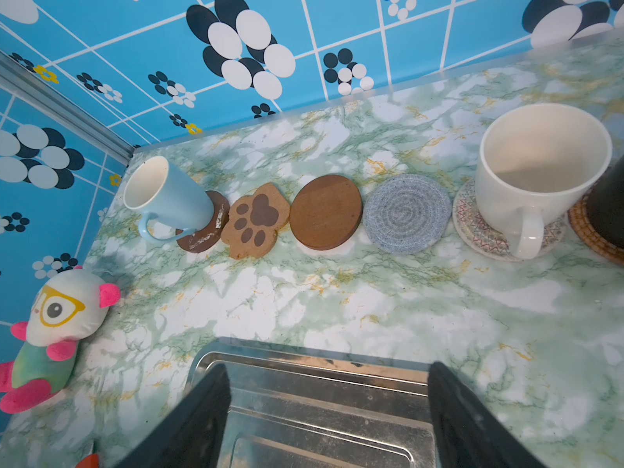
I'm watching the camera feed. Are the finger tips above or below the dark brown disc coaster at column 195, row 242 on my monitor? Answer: In the image, the finger tips are below the dark brown disc coaster at column 195, row 242.
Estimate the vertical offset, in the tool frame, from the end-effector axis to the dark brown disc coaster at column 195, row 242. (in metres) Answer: It's 0.132 m down.
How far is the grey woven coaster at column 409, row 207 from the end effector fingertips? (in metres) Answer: Looks like 0.276 m.
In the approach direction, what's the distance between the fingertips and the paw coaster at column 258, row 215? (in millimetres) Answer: About 326 mm along the axis.
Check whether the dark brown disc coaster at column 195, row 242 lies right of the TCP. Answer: no
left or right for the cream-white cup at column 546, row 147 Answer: Hmm, right.
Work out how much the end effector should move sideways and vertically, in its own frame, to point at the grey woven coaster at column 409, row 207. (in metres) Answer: You'd move 0.110 m right and 0.039 m down.
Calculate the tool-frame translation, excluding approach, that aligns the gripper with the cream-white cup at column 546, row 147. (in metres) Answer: You'd move 0.205 m right and 0.043 m up.
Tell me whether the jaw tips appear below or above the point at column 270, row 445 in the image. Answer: In the image, the jaw tips are above the point at column 270, row 445.
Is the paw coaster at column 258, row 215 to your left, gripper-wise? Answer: yes
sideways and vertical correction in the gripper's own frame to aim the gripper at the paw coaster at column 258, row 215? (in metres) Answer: You'd move 0.104 m left and 0.084 m down.
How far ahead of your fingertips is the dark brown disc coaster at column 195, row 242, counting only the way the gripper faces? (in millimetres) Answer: About 327 mm along the axis.
